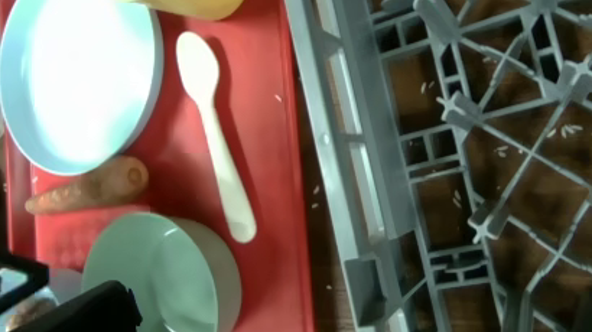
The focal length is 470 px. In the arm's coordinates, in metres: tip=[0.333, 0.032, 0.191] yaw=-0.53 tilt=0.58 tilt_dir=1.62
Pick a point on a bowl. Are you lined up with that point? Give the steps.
Bowl: at (163, 256)
Spot straight below the gripper: (468, 208)
Offset right in the picture ≈ -0.223 m
Offset up in the picture ≈ -0.045 m
Picture right, in the arm's axes = (cos(yaw), sin(yaw)) = (cos(-0.53), sin(-0.53)) = (0.863, -0.506)
Picture up, in the arm's axes = (-sin(yaw), cos(yaw)) = (0.506, 0.863)
Move = offset right × picture right + offset up × picture up = -0.223 × (0.863, -0.506) + (-0.045) × (0.506, 0.863) = (-0.215, 0.074) m
Goal = tip + move = (0.333, 0.032) + (-0.215, 0.074) = (0.118, 0.106) m
Length of the move = √((-0.215)² + 0.074²) = 0.227 m
Lined up (within 0.02 m)? 0.227 ≥ 0.02, so no
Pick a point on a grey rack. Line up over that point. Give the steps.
Grey rack: at (355, 65)
Spot straight below the gripper: (468, 208)
Offset right in the picture ≈ -0.053 m
Offset up in the picture ≈ 0.079 m
Picture right, in the arm's axes = (cos(yaw), sin(yaw)) = (cos(-0.53), sin(-0.53)) = (0.863, -0.506)
Picture up, in the arm's axes = (-sin(yaw), cos(yaw)) = (0.506, 0.863)
Move = offset right × picture right + offset up × picture up = -0.053 × (0.863, -0.506) + 0.079 × (0.506, 0.863) = (-0.006, 0.095) m
Goal = tip + move = (0.333, 0.032) + (-0.006, 0.095) = (0.327, 0.127) m
Length of the move = √((-0.006)² + 0.095²) = 0.095 m
Lined up already (within 0.02 m)? 0.095 ≥ 0.02, so no
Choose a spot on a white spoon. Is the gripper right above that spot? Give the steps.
White spoon: at (199, 65)
Spot straight below the gripper: (468, 208)
Offset right in the picture ≈ -0.192 m
Offset up in the picture ≈ 0.097 m
Picture right, in the arm's axes = (cos(yaw), sin(yaw)) = (cos(-0.53), sin(-0.53)) = (0.863, -0.506)
Picture up, in the arm's axes = (-sin(yaw), cos(yaw)) = (0.506, 0.863)
Move = offset right × picture right + offset up × picture up = -0.192 × (0.863, -0.506) + 0.097 × (0.506, 0.863) = (-0.117, 0.181) m
Goal = tip + move = (0.333, 0.032) + (-0.117, 0.181) = (0.216, 0.213) m
Length of the move = √((-0.117)² + 0.181²) = 0.216 m
Lined up (within 0.02 m)? 0.216 ≥ 0.02, so no
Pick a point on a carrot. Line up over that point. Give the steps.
Carrot: at (113, 185)
Spot straight below the gripper: (468, 208)
Offset right in the picture ≈ -0.253 m
Offset up in the picture ≈ 0.008 m
Picture right, in the arm's axes = (cos(yaw), sin(yaw)) = (cos(-0.53), sin(-0.53)) = (0.863, -0.506)
Picture up, in the arm's axes = (-sin(yaw), cos(yaw)) = (0.506, 0.863)
Move = offset right × picture right + offset up × picture up = -0.253 × (0.863, -0.506) + 0.008 × (0.506, 0.863) = (-0.214, 0.135) m
Goal = tip + move = (0.333, 0.032) + (-0.214, 0.135) = (0.119, 0.167) m
Length of the move = √((-0.214)² + 0.135²) = 0.253 m
Lined up already (within 0.02 m)? 0.253 ≥ 0.02, so no
